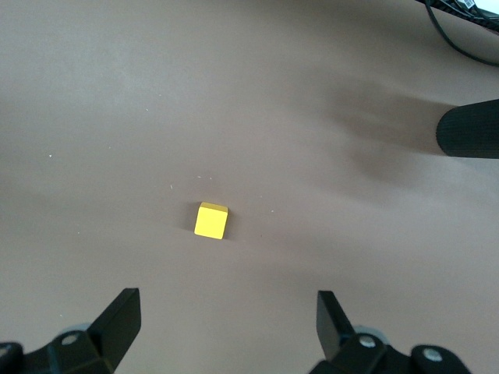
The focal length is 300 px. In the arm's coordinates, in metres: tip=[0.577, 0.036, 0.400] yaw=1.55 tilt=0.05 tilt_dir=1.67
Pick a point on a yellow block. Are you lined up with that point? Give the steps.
Yellow block: at (212, 216)
Going straight down, the gripper lands at: (232, 196)
Error right in the image ~ -0.034 m
Error up in the image ~ -0.027 m
Image right, in the arm's axes = (cos(yaw), sin(yaw)) = (cos(1.55), sin(1.55)) = (0.021, 1.000)
Image up, in the arm's axes = (-sin(yaw), cos(yaw)) = (-1.000, 0.021)
Move = error right * image right + error up * image up = -0.034 * (0.021, 1.000) + (-0.027) * (-1.000, 0.021) = (0.026, -0.035) m
New position = tip + move = (0.577, 0.036) + (0.026, -0.035) = (0.603, 0.001) m
Length of the move = sqrt(0.026**2 + (-0.035)**2) = 0.044 m
Lined up (within 0.02 m)? 0.044 >= 0.02, so no
